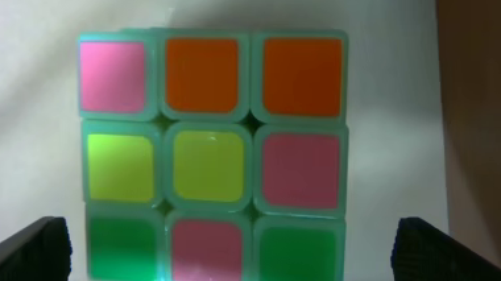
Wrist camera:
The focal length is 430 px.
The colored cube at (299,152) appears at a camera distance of 8.5 centimetres.
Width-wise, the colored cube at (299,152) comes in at 1.8 centimetres.
